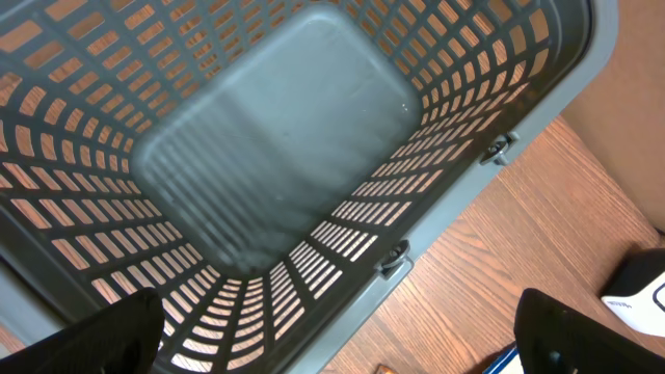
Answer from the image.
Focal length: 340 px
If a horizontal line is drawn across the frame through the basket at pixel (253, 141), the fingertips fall below it.
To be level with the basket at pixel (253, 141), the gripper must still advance 0.358 m.
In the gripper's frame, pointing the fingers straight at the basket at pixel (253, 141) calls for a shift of 0.107 m left and 0.070 m down.
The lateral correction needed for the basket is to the left.
